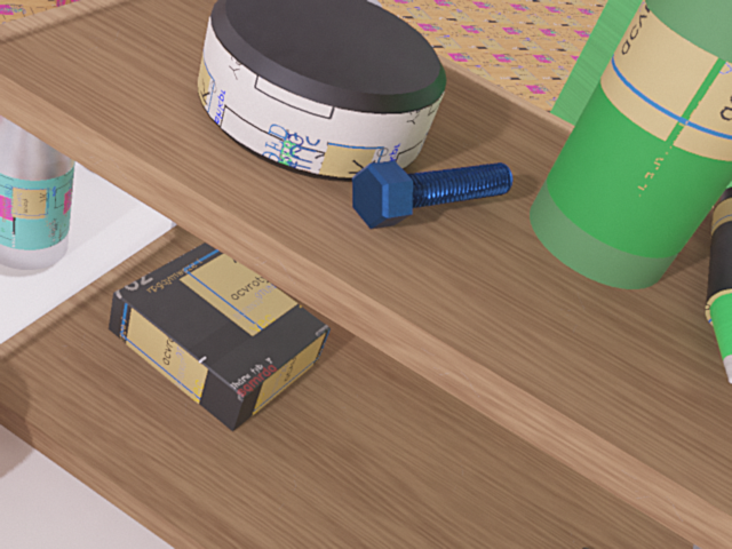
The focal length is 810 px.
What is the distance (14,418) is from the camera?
1.214ft

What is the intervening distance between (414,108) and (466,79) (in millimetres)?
113

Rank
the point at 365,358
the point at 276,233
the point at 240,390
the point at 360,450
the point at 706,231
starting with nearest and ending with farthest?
the point at 276,233 → the point at 706,231 → the point at 240,390 → the point at 360,450 → the point at 365,358

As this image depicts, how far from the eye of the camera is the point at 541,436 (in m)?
0.23

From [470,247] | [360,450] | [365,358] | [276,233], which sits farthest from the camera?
[365,358]

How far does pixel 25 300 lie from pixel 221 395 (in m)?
0.13

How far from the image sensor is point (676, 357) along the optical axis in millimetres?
260

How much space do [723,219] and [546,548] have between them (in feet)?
0.61

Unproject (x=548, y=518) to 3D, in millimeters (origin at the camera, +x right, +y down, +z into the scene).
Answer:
(94, 126, 415)

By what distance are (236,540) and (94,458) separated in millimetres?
74

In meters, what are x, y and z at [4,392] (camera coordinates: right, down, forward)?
(-0.168, 0.055, 0.374)

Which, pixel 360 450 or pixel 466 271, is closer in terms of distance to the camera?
pixel 466 271

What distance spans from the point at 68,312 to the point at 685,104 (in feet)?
1.04

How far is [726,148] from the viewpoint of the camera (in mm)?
243

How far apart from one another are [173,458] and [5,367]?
9.2 centimetres

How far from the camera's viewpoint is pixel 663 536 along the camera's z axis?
0.43 metres

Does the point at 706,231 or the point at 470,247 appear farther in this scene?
the point at 706,231

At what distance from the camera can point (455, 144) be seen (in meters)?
0.32

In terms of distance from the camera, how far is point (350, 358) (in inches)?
18.00

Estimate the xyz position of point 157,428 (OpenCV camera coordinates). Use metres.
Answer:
(-0.100, 0.073, 0.385)

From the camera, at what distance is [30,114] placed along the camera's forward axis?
0.27m

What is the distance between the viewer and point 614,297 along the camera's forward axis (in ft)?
0.90

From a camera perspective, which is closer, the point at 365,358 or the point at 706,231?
the point at 706,231
